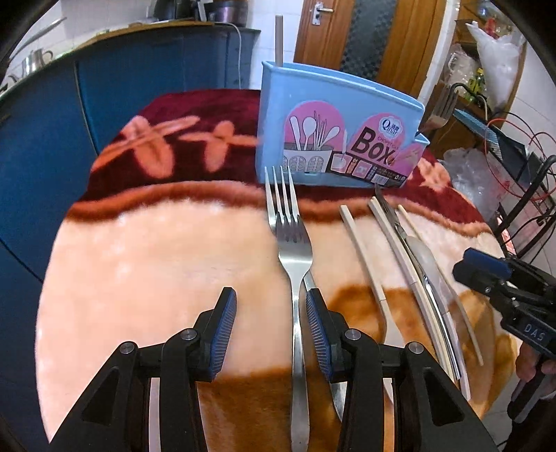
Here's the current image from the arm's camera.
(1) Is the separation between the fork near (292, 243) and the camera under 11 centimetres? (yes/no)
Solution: no
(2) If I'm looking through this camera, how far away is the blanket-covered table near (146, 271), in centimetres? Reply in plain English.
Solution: The distance between the lens and the blanket-covered table near (146, 271) is 12.5 centimetres.
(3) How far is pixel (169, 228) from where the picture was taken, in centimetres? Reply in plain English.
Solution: Measured from the camera, pixel (169, 228) is 14.7 centimetres away.
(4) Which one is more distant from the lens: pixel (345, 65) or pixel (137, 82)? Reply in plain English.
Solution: Of pixel (345, 65) and pixel (137, 82), the more remote from the camera is pixel (345, 65).
